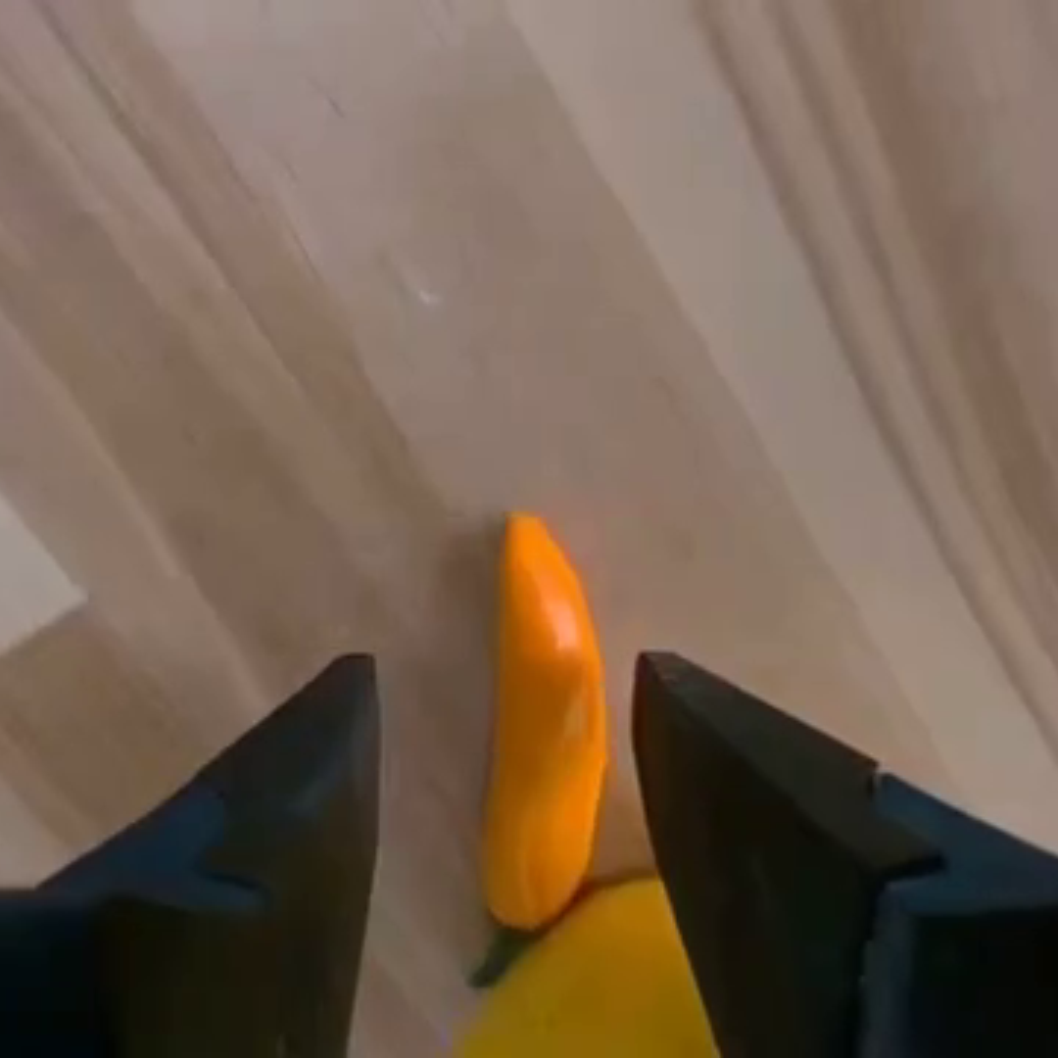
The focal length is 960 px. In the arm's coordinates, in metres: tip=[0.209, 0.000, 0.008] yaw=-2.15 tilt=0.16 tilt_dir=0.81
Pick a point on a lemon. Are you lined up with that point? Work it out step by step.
Lemon: at (609, 974)
Spot straight below the gripper: (532, 648)
Offset right in the image ≈ 0.012 m
Offset up in the image ≈ -0.038 m
Image right, in the arm's axes = (cos(yaw), sin(yaw)) = (cos(-2.15), sin(-2.15)) = (-0.547, -0.837)
Image up, in the arm's axes = (-sin(yaw), cos(yaw)) = (0.837, -0.547)
Move = offset right * image right + offset up * image up = 0.012 * (-0.547, -0.837) + (-0.038) * (0.837, -0.547) = (-0.038, 0.011) m
Goal = tip + move = (0.209, 0.000) + (-0.038, 0.011) = (0.171, 0.011) m
Length of the move = sqrt((-0.038)^2 + 0.011^2) = 0.040 m
Lined up (within 0.02 m)? 0.040 >= 0.02, so no
